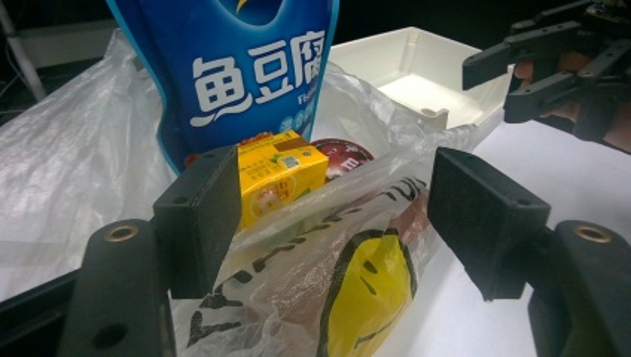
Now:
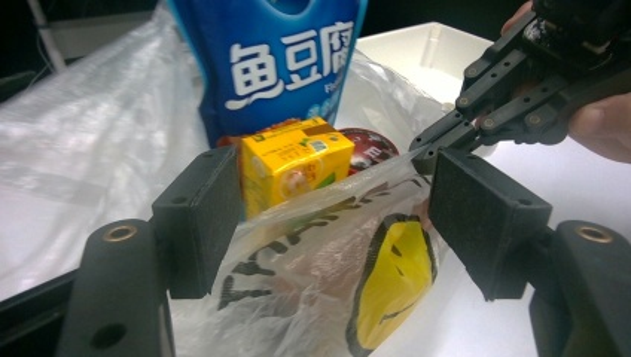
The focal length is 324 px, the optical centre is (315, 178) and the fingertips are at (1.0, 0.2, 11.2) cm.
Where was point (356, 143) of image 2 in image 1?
[331, 156]
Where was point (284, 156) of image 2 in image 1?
[254, 175]
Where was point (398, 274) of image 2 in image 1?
[369, 293]
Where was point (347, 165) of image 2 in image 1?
[322, 180]
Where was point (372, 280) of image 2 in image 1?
[340, 302]
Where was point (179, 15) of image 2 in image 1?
[132, 35]
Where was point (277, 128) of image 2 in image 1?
[247, 144]
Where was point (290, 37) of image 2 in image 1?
[258, 49]
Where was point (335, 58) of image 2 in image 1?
[307, 68]
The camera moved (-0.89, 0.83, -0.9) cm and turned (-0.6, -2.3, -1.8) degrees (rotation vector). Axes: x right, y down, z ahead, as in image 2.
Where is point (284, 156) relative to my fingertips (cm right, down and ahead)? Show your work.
Same point in image 1: (254, 175)
Lens distortion: small
Corrected for the turn = (254, 175) rotated by (0.6, 2.3, 1.8) degrees = (268, 170)
Disparity in x = 268 - 284 = -16 px
Pixels from centre = 268 - 315 = -47 px
Depth = (focal length * move right - pixels from centre * move ahead) / disparity = (324 * (-0.89) - (-47) * (-0.9)) / (-16) = (-288.36 - 42.3) / (-16) = -330.66 / (-16) = 20.7 cm
Right of the camera = (x - centre x) * depth / focal length = (284 - 315) * 20.7 / 324 = -2.0 cm
Down from the camera = (y - centre y) * depth / focal length = (156 - 178) * 20.7 / 324 = -1.4 cm
Offset = (right, down, depth) - fingertips = (-2.0, -1.4, 20.7) - (1.0, 0.2, 11.2) = (-3.0, -1.6, 9.5) cm
Would closing now pinch that exact spot? no
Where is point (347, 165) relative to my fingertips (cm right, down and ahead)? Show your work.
Same point in image 1: (322, 180)
Lens distortion: small
Corrected for the turn = (322, 180) rotated by (0.6, 2.3, 1.8) degrees = (335, 177)
Disparity in x = 335 - 347 = -12 px
Pixels from centre = 335 - 315 = 20 px
Depth = (focal length * move right - pixels from centre * move ahead) / disparity = (324 * (-0.89) - 20 * (-0.9)) / (-12) = (-288.36 - (-18)) / (-12) = -270.36 / (-12) = 22.5 cm
Right of the camera = (x - centre x) * depth / focal length = (347 - 315) * 22.5 / 324 = 2.2 cm
Down from the camera = (y - centre y) * depth / focal length = (165 - 178) * 22.5 / 324 = -0.9 cm
Offset = (right, down, depth) - fingertips = (2.2, -0.9, 22.5) - (1.0, 0.2, 11.2) = (1.2, -1.1, 11.3) cm
Would closing now pinch that exact spot? no
